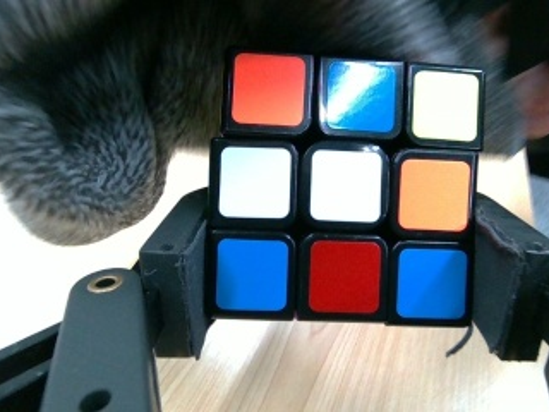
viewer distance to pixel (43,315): 218mm
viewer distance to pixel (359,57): 86mm
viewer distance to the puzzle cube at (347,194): 86mm
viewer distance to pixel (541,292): 70mm
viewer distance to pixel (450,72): 84mm
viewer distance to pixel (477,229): 85mm
